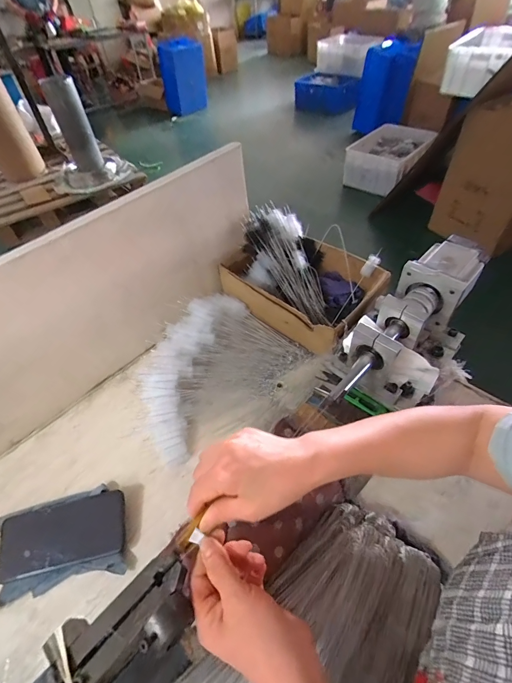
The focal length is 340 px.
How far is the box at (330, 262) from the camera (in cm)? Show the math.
Opposite edges: (238, 251), (355, 324)
Real span ≈ 26.3 cm
Span in pixels = √((355 − 238)² + (324 − 251)²) = 138 px
Depth = focal length × real span ÷ span in pixels = 340 × 26.3 ÷ 138 = 64.8 cm
